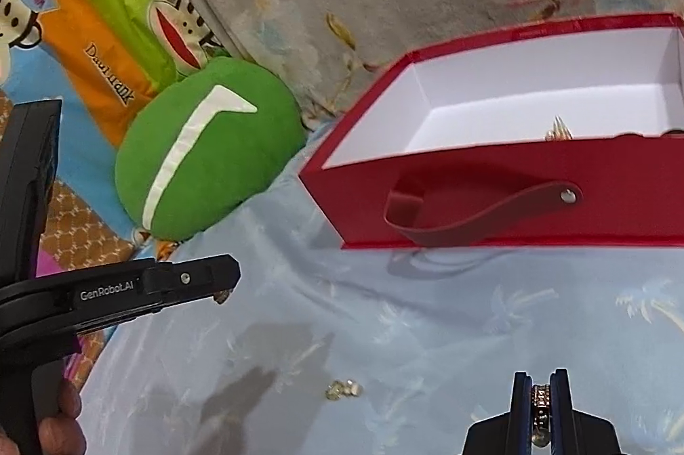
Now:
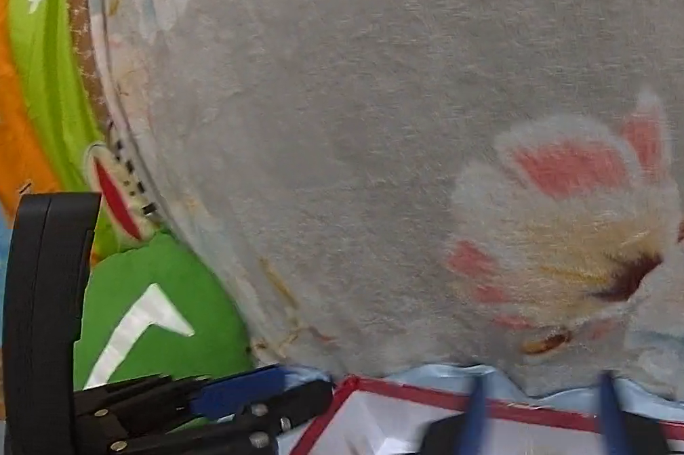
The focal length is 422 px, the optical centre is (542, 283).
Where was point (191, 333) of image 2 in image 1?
[254, 110]
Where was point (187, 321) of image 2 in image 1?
[250, 102]
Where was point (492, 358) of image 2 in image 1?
hidden
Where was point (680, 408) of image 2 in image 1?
hidden
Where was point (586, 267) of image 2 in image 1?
out of view
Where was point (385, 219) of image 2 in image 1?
out of view
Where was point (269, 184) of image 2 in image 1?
out of view
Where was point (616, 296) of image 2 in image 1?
out of view
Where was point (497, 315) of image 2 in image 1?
out of view
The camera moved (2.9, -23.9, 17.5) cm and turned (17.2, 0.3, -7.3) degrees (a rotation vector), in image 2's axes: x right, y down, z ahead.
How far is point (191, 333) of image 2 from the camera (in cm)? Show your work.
Match in image 1: (254, 110)
Lens distortion: too large to triangulate
Depth: about 41.7 cm
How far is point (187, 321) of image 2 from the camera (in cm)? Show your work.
Match in image 1: (250, 102)
Lens distortion: too large to triangulate
Depth: about 41.6 cm
